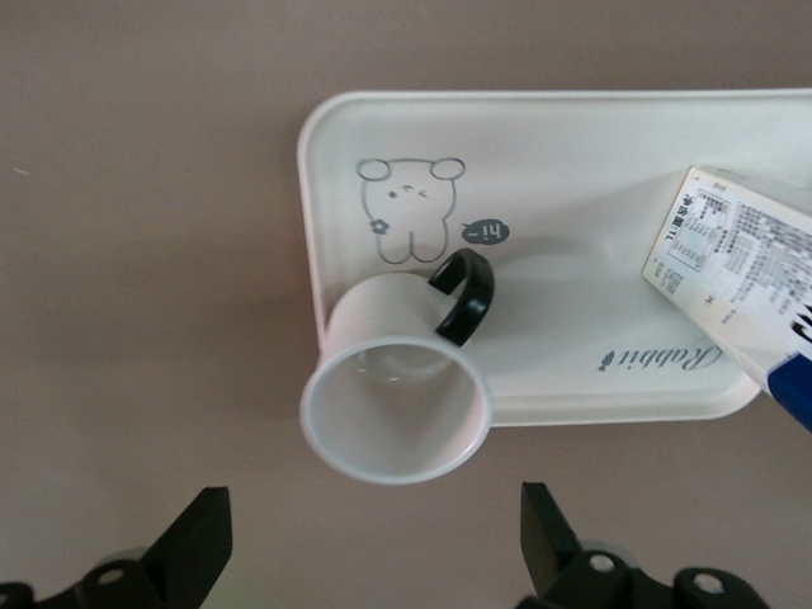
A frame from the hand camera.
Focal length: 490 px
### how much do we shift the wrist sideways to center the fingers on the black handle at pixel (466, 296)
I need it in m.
right 0.037 metres

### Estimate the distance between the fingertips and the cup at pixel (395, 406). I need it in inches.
6.1 inches

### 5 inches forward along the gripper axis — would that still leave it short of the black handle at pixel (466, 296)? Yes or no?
no

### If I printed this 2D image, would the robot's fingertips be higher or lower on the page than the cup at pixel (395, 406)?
lower

